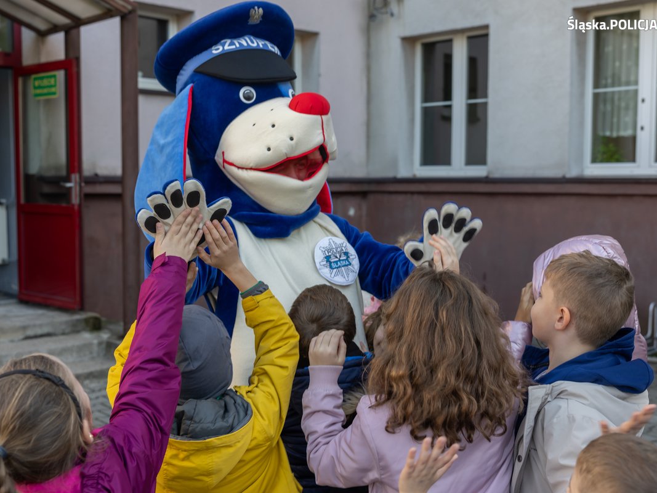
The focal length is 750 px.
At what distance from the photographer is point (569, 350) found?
219cm

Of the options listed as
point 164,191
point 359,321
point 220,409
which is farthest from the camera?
point 359,321

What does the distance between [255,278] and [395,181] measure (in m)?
6.99

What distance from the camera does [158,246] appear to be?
7.20 feet

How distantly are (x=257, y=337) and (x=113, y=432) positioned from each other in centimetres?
66

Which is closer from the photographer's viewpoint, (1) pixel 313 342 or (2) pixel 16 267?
(1) pixel 313 342

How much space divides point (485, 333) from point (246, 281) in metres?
0.81

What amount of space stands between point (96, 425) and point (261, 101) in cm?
297

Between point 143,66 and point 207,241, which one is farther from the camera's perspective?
point 143,66

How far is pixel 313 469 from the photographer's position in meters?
2.14

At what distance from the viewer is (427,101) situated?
9.38 m

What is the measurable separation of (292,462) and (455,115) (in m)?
7.17

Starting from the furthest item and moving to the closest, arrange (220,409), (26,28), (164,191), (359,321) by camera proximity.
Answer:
1. (26,28)
2. (359,321)
3. (164,191)
4. (220,409)

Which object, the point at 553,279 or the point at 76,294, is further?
the point at 76,294

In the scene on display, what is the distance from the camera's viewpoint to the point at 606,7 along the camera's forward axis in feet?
24.8

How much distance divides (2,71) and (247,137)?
5717mm

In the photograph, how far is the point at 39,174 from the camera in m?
7.25

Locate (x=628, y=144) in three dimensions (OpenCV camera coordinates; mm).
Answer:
(3055, -1036, 7661)

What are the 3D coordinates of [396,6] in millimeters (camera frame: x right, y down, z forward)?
(831, -2918, 9135)

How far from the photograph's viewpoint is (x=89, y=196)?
7103 millimetres

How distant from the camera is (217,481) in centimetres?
202

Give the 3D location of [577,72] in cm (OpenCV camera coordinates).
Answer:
(259, -181, 782)

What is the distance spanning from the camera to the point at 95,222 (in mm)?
7123
